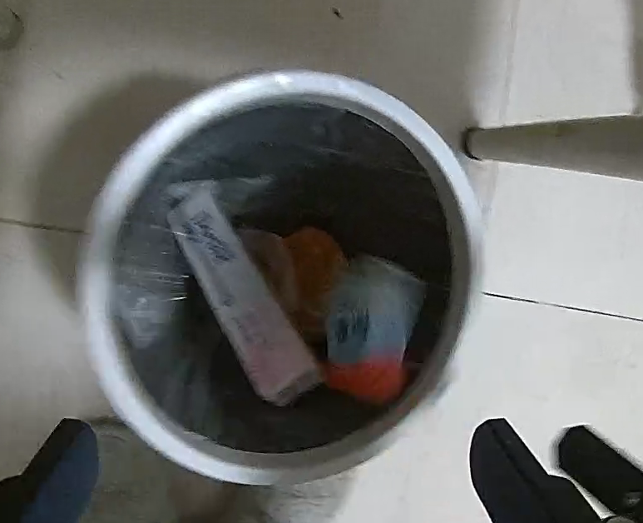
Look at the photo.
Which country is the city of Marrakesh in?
Marrakesh is in Morocco.
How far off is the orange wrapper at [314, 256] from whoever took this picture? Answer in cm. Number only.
47.4
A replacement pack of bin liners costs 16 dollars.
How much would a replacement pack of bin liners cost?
16 dollars
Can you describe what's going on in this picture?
The camera looks straight down into a round bin with a white rim and a dark plastic liner. Inside are a long pale box, something orange, and a packet coloured white, blue and red. Dark gripper fingers show at the bottom corners.
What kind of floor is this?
It is a pale tiled floor with thin dark joint lines.
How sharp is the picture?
Rather soft and blurry
